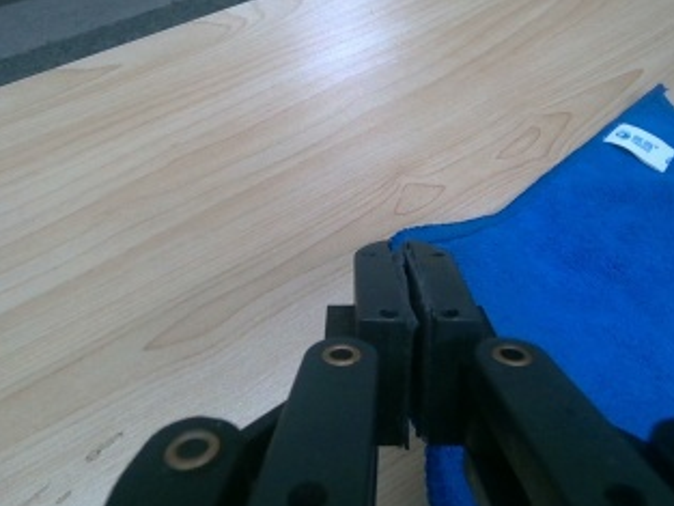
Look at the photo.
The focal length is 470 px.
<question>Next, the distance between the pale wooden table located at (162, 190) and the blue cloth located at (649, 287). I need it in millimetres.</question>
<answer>234 millimetres</answer>
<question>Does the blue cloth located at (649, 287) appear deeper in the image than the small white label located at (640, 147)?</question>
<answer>no</answer>
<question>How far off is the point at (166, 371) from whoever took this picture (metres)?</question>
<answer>0.186 metres</answer>
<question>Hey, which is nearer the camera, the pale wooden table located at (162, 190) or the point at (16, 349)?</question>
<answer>the point at (16, 349)</answer>
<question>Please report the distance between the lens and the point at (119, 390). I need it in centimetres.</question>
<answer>18.2 centimetres</answer>
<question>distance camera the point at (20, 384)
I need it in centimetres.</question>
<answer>18.1 centimetres</answer>
